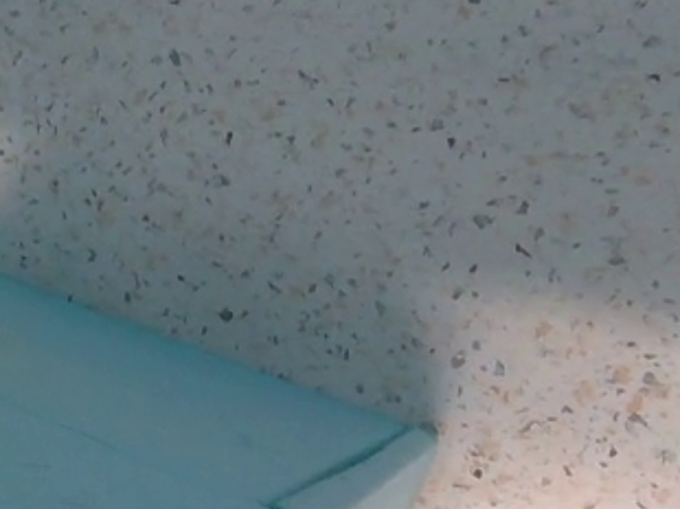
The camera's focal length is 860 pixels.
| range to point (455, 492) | 8in |
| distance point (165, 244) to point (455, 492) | 4in |
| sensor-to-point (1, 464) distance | 4in |
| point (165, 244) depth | 9in |
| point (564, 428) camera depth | 8in |
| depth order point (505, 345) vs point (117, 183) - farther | point (117, 183) |
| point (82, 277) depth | 10in |
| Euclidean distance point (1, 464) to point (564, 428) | 5in |
